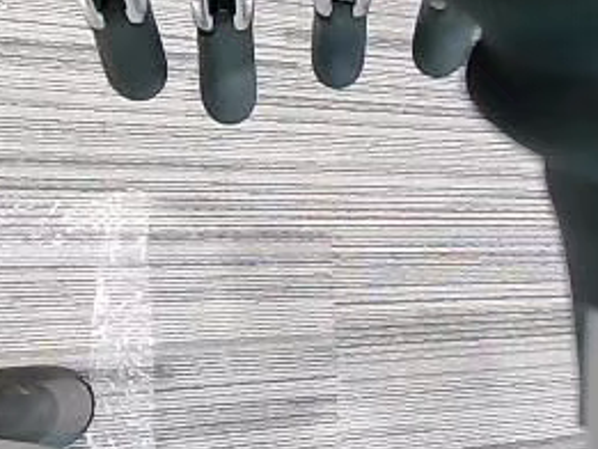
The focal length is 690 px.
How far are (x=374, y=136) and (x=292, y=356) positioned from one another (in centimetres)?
20.9

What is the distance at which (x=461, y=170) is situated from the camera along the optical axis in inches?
25.92

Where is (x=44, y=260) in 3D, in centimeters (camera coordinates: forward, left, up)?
(51.5, 19.3, -2.6)

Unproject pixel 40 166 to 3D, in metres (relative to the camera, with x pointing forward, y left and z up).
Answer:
(0.520, 0.199, 0.045)

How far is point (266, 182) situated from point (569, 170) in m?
0.531

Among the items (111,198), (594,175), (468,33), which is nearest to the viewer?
(594,175)

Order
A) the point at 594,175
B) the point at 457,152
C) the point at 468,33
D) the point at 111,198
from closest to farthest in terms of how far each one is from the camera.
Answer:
the point at 594,175
the point at 468,33
the point at 111,198
the point at 457,152

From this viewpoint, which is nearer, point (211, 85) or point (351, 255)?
point (211, 85)

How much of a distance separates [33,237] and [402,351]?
32.5 cm

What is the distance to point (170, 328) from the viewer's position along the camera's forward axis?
1.786 feet

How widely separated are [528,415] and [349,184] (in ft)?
0.910

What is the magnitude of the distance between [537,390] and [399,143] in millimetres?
269

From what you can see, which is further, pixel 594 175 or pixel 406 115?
pixel 406 115

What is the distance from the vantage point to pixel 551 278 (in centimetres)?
68.7

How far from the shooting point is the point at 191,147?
562mm

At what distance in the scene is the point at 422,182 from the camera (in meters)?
0.640

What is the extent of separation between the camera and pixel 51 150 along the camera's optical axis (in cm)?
52.3

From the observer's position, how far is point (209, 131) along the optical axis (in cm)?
56.8

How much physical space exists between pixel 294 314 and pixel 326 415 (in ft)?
0.290

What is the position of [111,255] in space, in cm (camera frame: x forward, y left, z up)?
(53.2, 14.7, -2.4)

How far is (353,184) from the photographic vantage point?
61.3cm

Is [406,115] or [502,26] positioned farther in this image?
[406,115]

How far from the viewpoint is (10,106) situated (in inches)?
20.31
